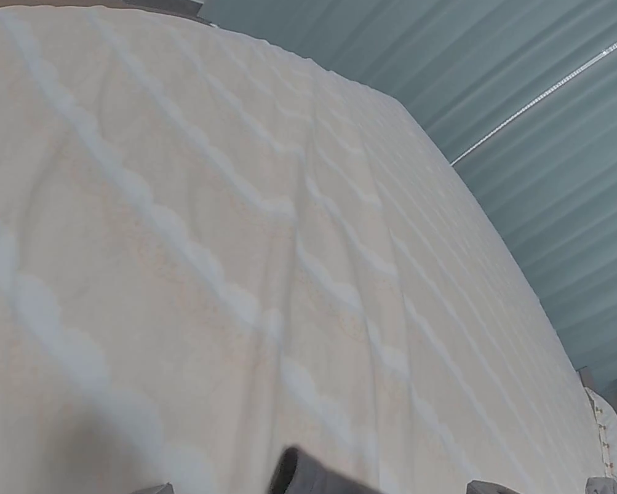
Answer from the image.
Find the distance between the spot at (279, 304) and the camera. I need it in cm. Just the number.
17.0
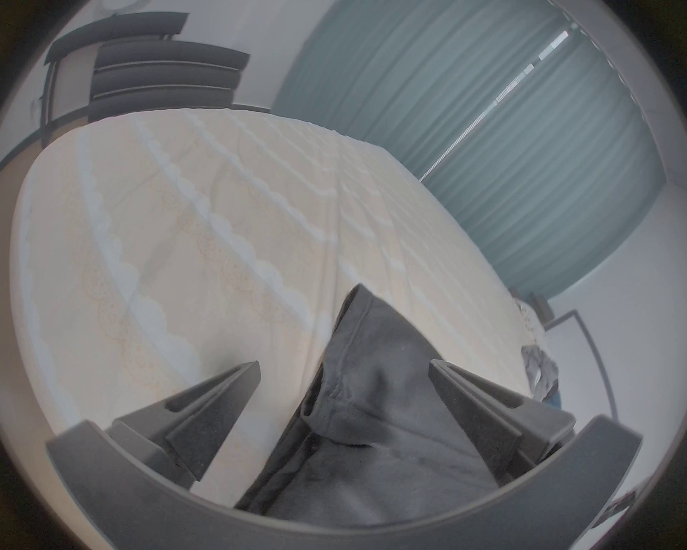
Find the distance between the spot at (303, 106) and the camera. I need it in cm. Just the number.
144.9
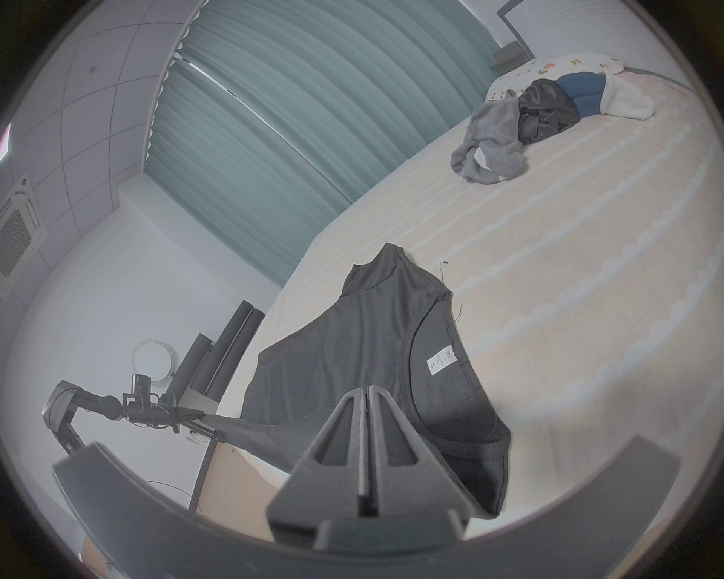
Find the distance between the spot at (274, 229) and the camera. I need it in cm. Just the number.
202.4
